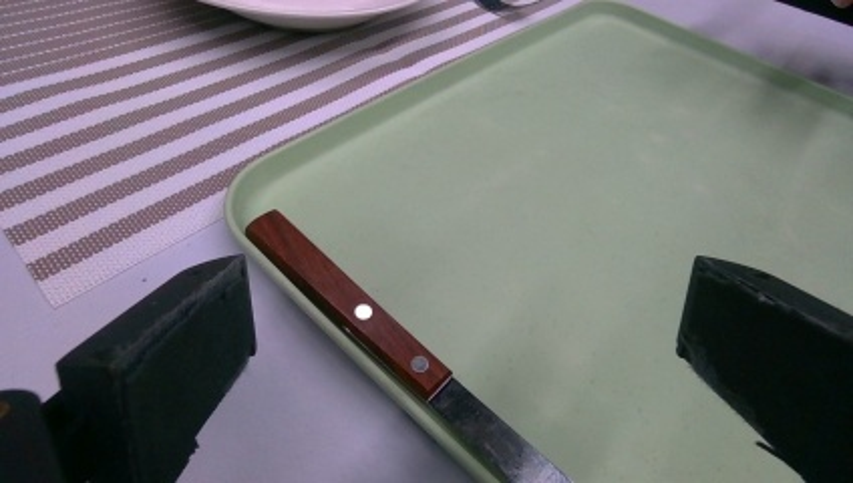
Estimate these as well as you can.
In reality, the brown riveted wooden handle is 1.5 cm wide.
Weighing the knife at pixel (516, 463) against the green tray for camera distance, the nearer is the knife.
